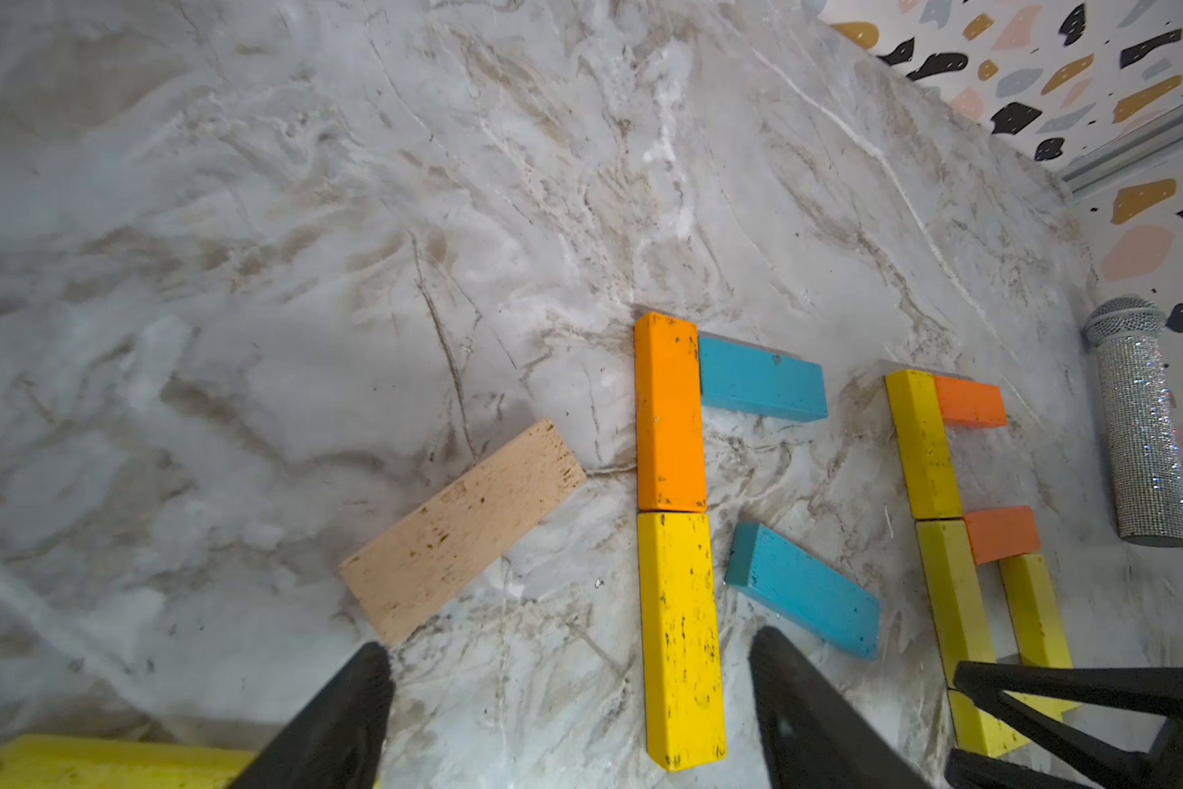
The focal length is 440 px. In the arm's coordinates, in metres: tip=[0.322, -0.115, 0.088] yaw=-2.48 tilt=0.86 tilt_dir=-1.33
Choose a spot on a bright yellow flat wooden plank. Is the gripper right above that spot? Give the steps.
Bright yellow flat wooden plank: pixel (681, 638)
Where the gripper would land: (465, 616)
Error right in the picture ≈ 0.085 m
Error up in the picture ≈ -0.011 m
Picture right, in the arm's axes = (cos(yaw), sin(yaw)) = (cos(-2.48), sin(-2.48)) = (-0.789, -0.614)
Picture up, in the arm's axes = (-sin(yaw), cos(yaw)) = (0.614, -0.789)
Move = error right × picture right + error up × picture up = 0.085 × (-0.789, -0.614) + (-0.011) × (0.614, -0.789) = (-0.074, -0.044) m
Goal = tip + move = (0.322, -0.115) + (-0.074, -0.044) = (0.248, -0.159) m
Distance to move = √((-0.074)² + (-0.044)²) = 0.086 m
Lined up (within 0.02 m)? 0.086 ≥ 0.02, so no
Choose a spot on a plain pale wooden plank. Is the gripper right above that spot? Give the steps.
Plain pale wooden plank: pixel (464, 533)
Where the gripper would land: (465, 616)
Error right in the picture ≈ -0.006 m
Error up in the picture ≈ 0.027 m
Picture right, in the arm's axes = (cos(yaw), sin(yaw)) = (cos(-2.48), sin(-2.48)) = (-0.789, -0.614)
Picture up, in the arm's axes = (-sin(yaw), cos(yaw)) = (0.614, -0.789)
Move = error right × picture right + error up × picture up = -0.006 × (-0.789, -0.614) + 0.027 × (0.614, -0.789) = (0.021, -0.018) m
Goal = tip + move = (0.322, -0.115) + (0.021, -0.018) = (0.343, -0.133) m
Distance to move = √(0.021² + (-0.018)²) = 0.028 m
Lined up (within 0.02 m)? 0.028 ≥ 0.02, so no
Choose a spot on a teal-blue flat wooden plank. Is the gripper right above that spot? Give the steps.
Teal-blue flat wooden plank: pixel (761, 379)
Where the gripper would land: (465, 616)
Error right in the picture ≈ 0.147 m
Error up in the picture ≈ 0.101 m
Picture right, in the arm's axes = (cos(yaw), sin(yaw)) = (cos(-2.48), sin(-2.48)) = (-0.789, -0.614)
Picture up, in the arm's axes = (-sin(yaw), cos(yaw)) = (0.614, -0.789)
Move = error right × picture right + error up × picture up = 0.147 × (-0.789, -0.614) + 0.101 × (0.614, -0.789) = (-0.054, -0.170) m
Goal = tip + move = (0.322, -0.115) + (-0.054, -0.170) = (0.268, -0.285) m
Distance to move = √((-0.054)² + (-0.170)²) = 0.178 m
Lined up (within 0.02 m)? 0.178 ≥ 0.02, so no
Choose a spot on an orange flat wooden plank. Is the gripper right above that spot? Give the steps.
Orange flat wooden plank: pixel (669, 409)
Where the gripper would land: (465, 616)
Error right in the picture ≈ 0.086 m
Error up in the picture ≈ 0.078 m
Picture right, in the arm's axes = (cos(yaw), sin(yaw)) = (cos(-2.48), sin(-2.48)) = (-0.789, -0.614)
Picture up, in the arm's axes = (-sin(yaw), cos(yaw)) = (0.614, -0.789)
Move = error right × picture right + error up × picture up = 0.086 × (-0.789, -0.614) + 0.078 × (0.614, -0.789) = (-0.020, -0.114) m
Goal = tip + move = (0.322, -0.115) + (-0.020, -0.114) = (0.302, -0.229) m
Distance to move = √((-0.020)² + (-0.114)²) = 0.116 m
Lined up (within 0.02 m)? 0.116 ≥ 0.02, so no
